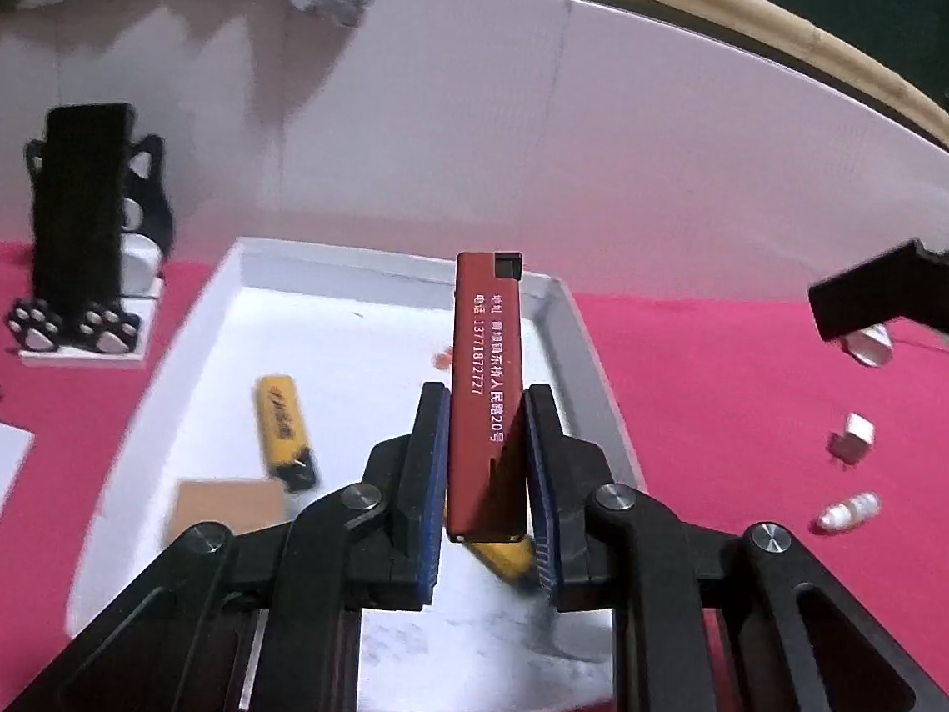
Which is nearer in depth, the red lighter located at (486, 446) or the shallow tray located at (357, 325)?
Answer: That would be the red lighter.
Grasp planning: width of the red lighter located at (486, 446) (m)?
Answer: About 0.016 metres.
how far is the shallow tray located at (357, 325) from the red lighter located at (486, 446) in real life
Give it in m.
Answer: About 0.271 metres apart.
